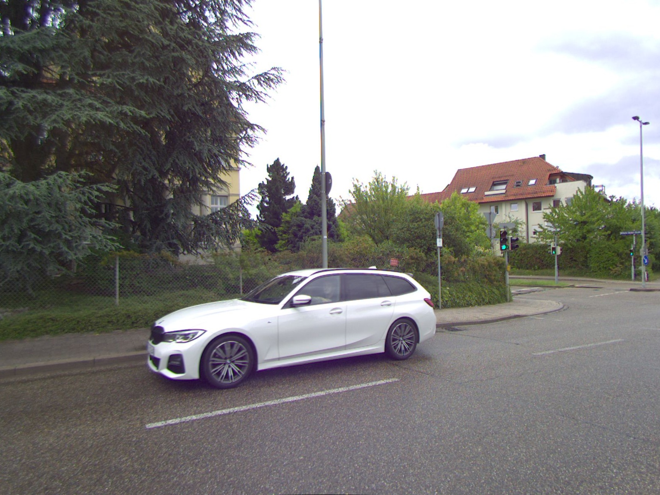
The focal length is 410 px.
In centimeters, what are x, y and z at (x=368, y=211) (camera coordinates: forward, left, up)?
(1978, -190, 168)

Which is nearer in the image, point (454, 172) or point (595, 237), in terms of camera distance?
point (595, 237)

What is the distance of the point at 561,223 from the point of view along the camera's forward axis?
41141 millimetres

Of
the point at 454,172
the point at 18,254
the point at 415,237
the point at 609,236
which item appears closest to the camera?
the point at 18,254

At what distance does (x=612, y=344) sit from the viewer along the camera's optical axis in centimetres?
743

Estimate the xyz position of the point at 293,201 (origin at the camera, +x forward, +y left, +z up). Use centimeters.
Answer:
(2429, 219, 262)

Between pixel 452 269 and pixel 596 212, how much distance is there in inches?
1190

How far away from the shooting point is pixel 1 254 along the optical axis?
801cm

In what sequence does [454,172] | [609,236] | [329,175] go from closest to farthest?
1. [329,175]
2. [609,236]
3. [454,172]

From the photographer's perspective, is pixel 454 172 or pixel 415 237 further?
pixel 454 172

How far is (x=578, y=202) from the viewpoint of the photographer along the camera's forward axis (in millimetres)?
40162

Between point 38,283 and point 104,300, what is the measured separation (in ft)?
13.0

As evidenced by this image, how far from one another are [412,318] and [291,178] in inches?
787

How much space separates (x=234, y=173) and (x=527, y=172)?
41.8 metres

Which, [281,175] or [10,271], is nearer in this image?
[10,271]

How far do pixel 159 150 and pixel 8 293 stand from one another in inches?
208

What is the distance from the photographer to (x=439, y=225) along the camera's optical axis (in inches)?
623

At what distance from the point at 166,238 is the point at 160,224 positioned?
0.72 m

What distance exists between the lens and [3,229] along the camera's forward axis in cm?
744

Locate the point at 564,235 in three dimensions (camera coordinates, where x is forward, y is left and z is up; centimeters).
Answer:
(3982, -2293, 112)

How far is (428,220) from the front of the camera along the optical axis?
15.9 meters

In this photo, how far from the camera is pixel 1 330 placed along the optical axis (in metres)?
7.57

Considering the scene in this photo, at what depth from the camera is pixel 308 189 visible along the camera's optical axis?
74.5 ft
